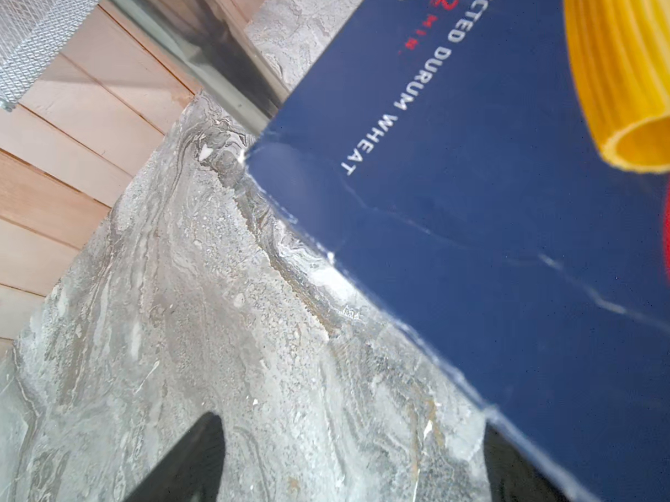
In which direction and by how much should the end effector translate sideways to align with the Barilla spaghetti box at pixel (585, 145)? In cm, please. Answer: 4.4 centimetres right or so.
